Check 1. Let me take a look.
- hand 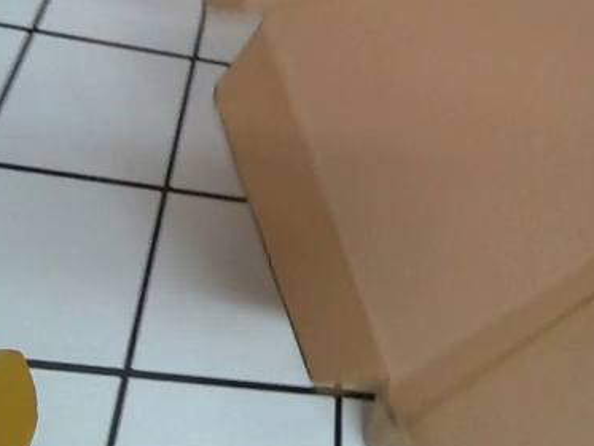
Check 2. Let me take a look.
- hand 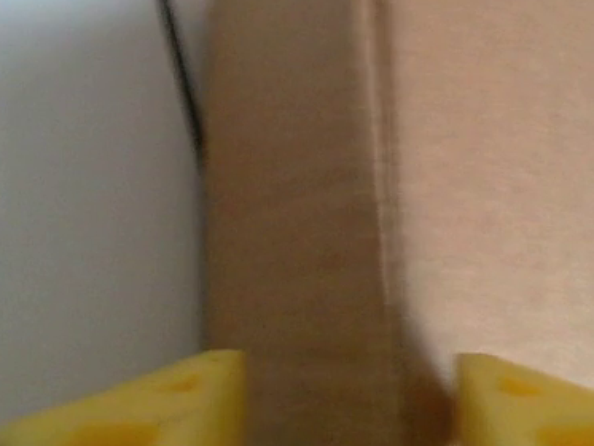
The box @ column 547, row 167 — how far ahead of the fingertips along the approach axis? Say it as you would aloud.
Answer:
Five centimetres.
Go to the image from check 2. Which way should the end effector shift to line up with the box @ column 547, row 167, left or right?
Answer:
Right.
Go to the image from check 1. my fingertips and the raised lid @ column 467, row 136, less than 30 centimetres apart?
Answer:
Yes.
